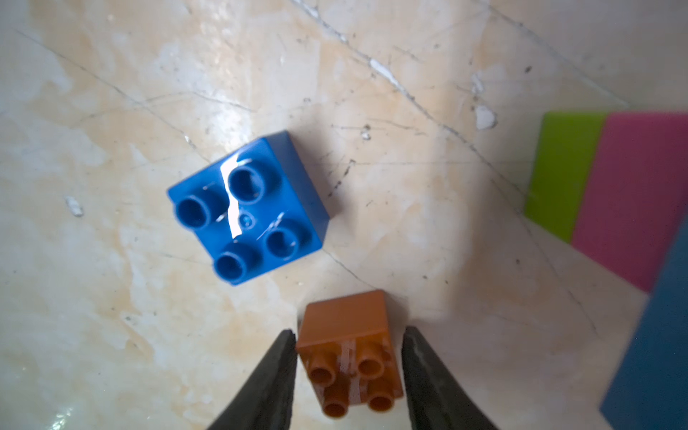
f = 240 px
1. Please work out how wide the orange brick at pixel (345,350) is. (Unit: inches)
1.2 inches or so.
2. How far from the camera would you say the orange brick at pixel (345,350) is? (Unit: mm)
Somewhere near 80 millimetres.
